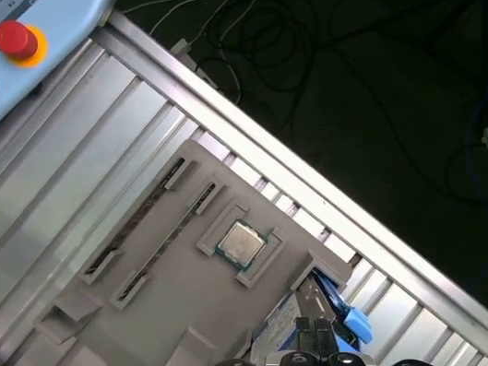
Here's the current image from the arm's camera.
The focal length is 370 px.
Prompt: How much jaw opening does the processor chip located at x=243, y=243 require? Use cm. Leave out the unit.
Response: 3.4

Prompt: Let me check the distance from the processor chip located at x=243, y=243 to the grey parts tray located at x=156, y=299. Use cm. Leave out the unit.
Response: 10.1

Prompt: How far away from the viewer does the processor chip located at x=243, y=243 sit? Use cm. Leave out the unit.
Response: 33.7

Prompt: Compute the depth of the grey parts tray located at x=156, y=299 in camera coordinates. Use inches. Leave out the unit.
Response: 13.6

